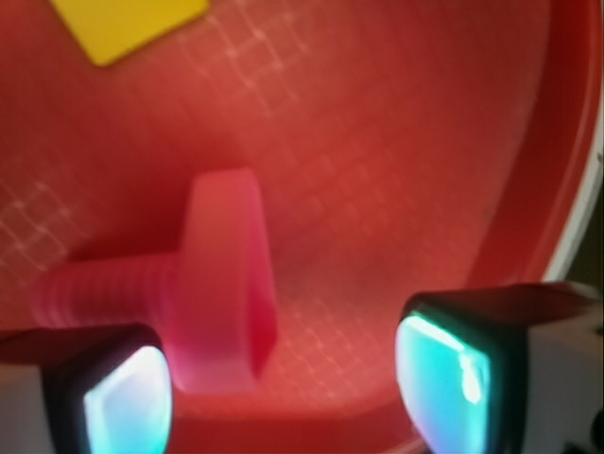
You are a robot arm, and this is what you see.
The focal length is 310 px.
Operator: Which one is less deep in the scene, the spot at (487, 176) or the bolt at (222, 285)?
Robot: bolt at (222, 285)
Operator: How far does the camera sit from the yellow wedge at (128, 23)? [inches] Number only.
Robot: 2.5
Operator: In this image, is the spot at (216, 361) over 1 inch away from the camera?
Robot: yes
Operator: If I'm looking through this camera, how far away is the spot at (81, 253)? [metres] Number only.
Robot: 0.082
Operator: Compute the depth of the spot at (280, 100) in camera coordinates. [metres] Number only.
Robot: 0.081
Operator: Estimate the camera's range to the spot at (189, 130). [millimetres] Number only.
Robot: 79
